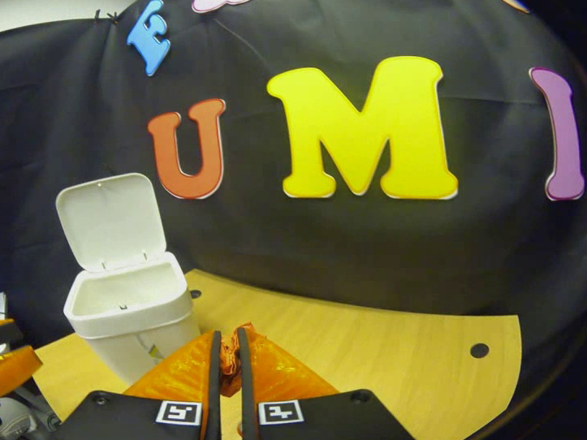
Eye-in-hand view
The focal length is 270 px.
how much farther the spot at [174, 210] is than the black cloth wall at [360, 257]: 6.3 in
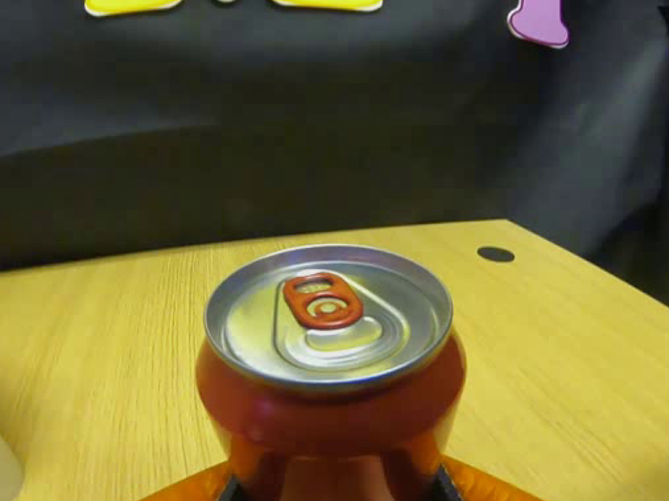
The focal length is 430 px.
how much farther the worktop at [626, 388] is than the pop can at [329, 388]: 7.7 in
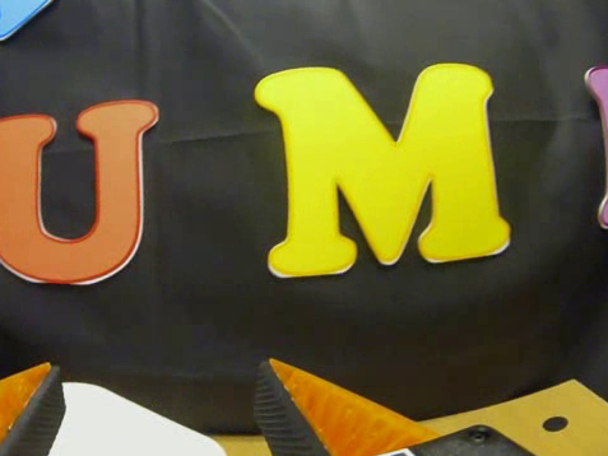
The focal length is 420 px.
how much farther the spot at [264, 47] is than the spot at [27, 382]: 16.3 in
